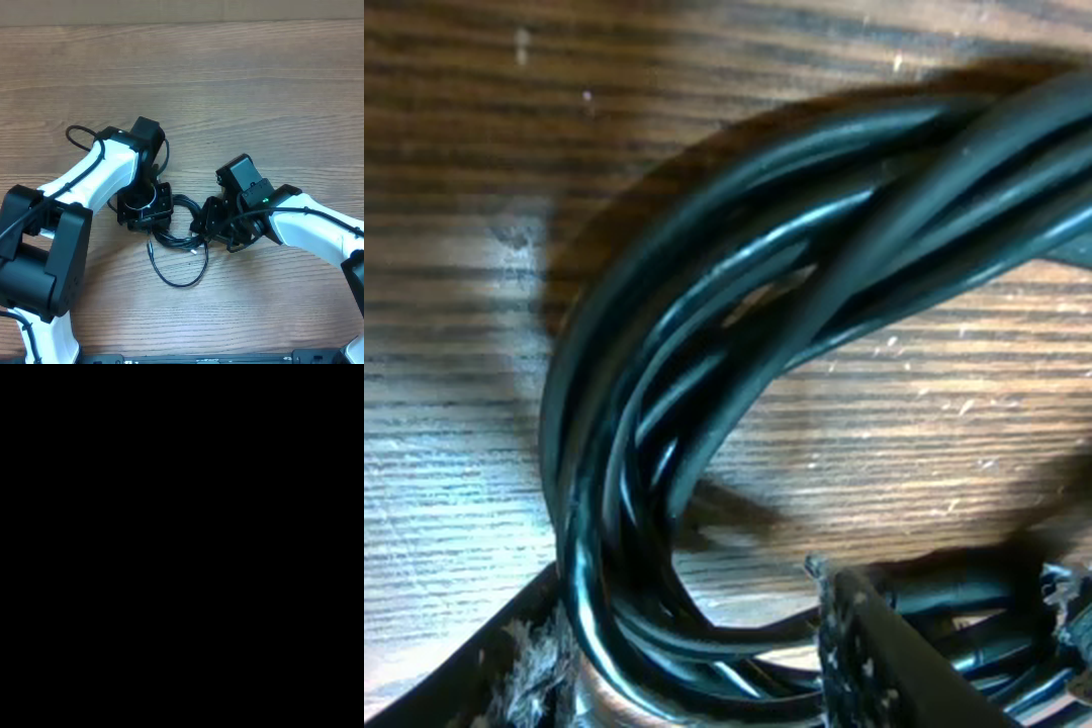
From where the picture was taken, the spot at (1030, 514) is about 0.129 m away.
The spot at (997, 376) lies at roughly 0.098 m from the camera.
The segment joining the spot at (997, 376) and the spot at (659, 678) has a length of 0.069 m.
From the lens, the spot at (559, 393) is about 0.076 m away.
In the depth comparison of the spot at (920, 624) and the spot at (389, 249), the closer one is the spot at (389, 249).
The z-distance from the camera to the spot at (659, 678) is 0.101 m.
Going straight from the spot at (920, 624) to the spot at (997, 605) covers 0.018 m.
